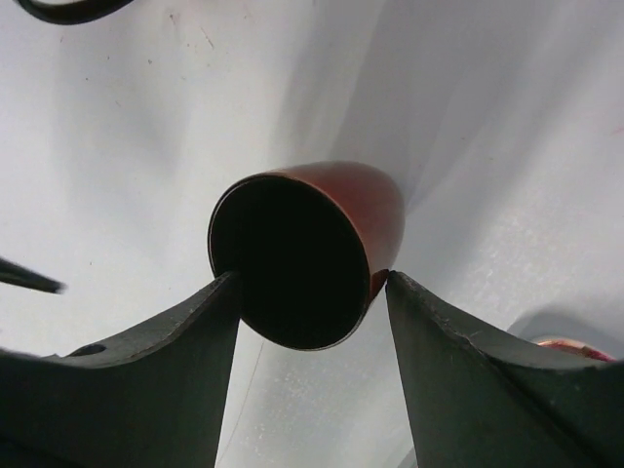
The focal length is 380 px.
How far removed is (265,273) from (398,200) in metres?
0.077

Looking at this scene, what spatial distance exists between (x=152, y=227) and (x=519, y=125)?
0.758 ft

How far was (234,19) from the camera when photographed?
20.3 cm

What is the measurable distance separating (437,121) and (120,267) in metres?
0.246

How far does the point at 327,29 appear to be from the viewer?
0.188m

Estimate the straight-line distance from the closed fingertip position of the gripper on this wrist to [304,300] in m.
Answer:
0.022

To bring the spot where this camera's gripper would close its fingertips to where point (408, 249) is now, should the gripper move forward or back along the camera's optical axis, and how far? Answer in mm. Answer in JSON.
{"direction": "forward", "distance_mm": 56}

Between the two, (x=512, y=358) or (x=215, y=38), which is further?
(x=215, y=38)

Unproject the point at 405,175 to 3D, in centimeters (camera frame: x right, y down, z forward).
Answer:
(4.6, -3.1, 19.6)

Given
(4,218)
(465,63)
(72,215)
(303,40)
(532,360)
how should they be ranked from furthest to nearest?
(4,218)
(72,215)
(303,40)
(465,63)
(532,360)

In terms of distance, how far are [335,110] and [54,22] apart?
0.138 metres

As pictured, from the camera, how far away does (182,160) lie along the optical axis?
0.790 feet

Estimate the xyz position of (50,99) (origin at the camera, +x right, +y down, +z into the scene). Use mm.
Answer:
(-187, -96, 265)

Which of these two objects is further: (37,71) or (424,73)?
(37,71)

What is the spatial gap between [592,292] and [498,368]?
0.158 metres

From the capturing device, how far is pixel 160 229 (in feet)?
0.864

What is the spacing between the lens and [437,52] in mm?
174

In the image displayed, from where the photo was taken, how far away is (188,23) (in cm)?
21.3

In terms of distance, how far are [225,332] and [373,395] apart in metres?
0.153

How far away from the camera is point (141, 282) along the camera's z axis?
28.5 cm

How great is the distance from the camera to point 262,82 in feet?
0.681

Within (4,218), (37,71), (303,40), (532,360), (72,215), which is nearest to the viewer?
(532,360)

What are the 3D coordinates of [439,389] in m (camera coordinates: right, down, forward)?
(0.028, 0.035, 0.087)

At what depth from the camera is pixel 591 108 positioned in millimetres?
160

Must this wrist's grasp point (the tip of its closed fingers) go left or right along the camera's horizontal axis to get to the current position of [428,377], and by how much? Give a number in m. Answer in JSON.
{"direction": "right", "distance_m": 0.030}

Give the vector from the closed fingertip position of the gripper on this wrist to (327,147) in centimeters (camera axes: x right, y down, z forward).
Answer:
(0.7, -6.5, 5.6)

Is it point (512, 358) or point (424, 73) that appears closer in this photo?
point (512, 358)
